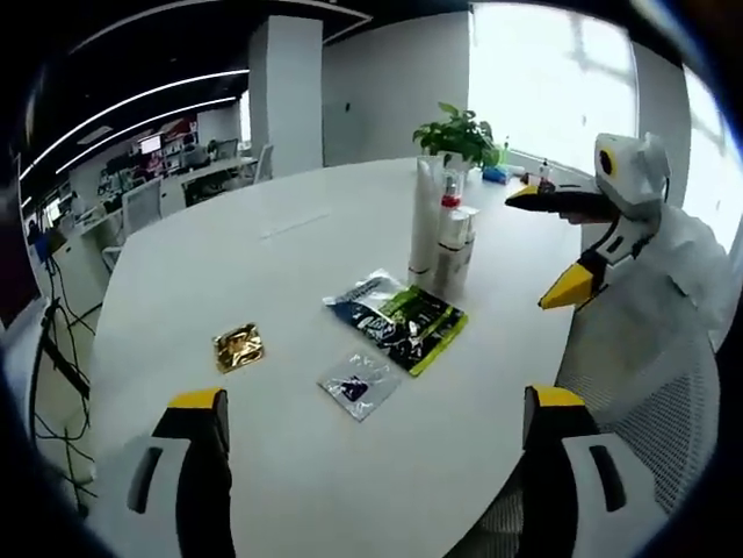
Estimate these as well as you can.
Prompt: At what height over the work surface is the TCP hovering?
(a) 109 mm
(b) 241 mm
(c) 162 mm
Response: a

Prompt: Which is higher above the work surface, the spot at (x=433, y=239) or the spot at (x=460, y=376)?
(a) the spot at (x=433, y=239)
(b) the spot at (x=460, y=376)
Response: a

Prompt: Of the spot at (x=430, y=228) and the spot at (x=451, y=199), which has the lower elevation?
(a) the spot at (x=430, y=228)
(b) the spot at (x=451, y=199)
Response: a

